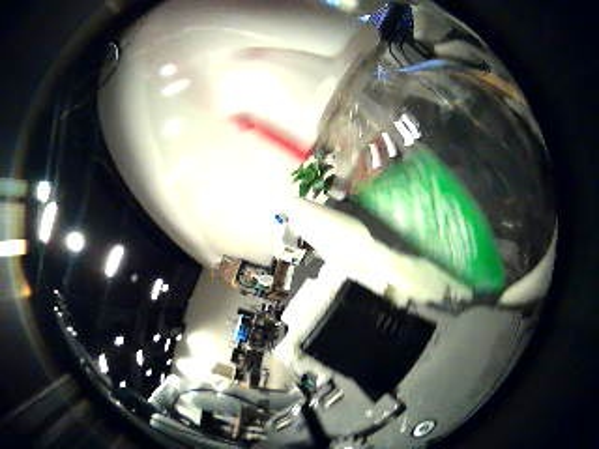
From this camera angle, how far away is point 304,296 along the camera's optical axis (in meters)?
0.465

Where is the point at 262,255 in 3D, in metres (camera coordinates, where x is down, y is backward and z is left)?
(0.451, -1.825, 0.474)

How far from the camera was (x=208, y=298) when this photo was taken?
465.5cm

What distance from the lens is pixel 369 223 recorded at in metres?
0.362

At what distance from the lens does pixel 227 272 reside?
2.324m

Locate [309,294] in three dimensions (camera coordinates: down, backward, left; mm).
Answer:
(245, -442, -37)

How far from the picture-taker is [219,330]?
12.778 feet

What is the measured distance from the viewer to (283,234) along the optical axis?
0.928 m

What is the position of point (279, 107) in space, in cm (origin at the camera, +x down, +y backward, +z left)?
(-49.2, -50.4, 8.1)

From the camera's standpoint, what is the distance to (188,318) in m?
3.815

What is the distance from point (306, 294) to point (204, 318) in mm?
6119

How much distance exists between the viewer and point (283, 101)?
481mm

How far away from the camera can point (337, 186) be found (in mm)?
528

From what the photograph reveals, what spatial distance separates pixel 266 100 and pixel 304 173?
37.5 centimetres
